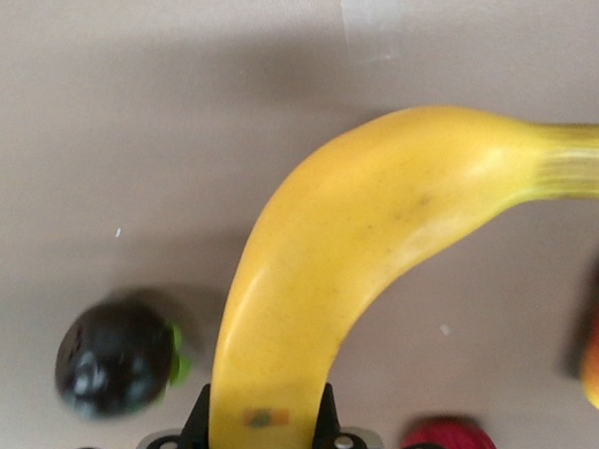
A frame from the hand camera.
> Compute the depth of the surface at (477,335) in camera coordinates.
263 millimetres
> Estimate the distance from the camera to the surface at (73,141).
216 millimetres
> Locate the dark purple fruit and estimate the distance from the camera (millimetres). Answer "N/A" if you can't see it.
(114,356), 212 millimetres
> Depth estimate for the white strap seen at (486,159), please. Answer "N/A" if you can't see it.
N/A
